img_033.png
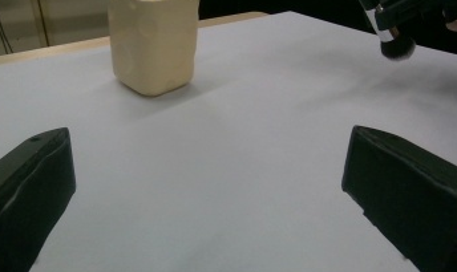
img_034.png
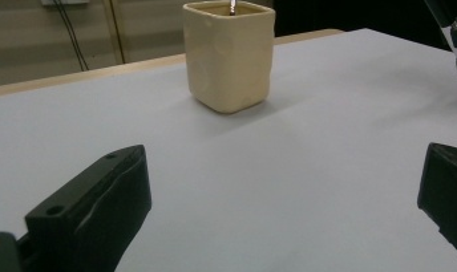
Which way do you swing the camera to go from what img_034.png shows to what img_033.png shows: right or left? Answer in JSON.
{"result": "right"}
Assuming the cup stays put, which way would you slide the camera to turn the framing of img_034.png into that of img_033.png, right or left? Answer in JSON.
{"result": "right"}
